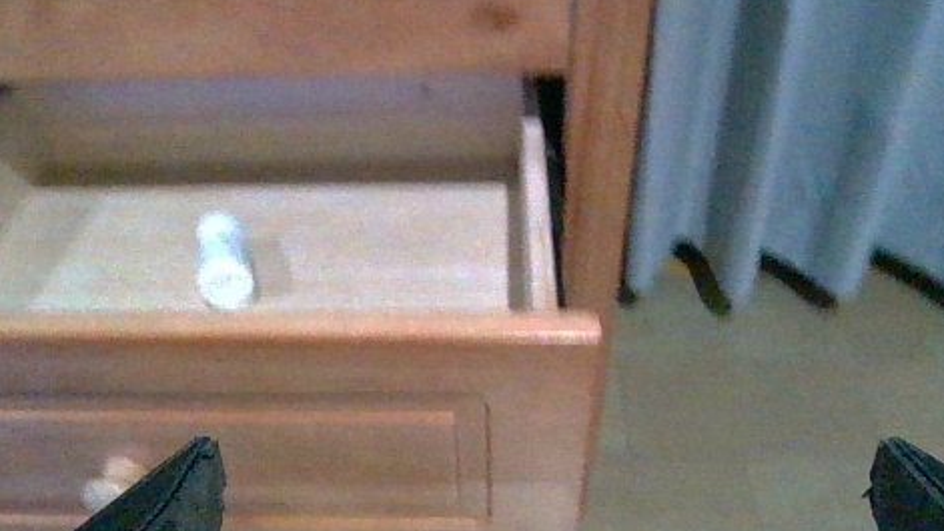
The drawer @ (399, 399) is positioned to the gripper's left.
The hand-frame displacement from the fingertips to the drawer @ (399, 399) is 3.7 cm to the left, 11.1 cm down and 15.7 cm forward.
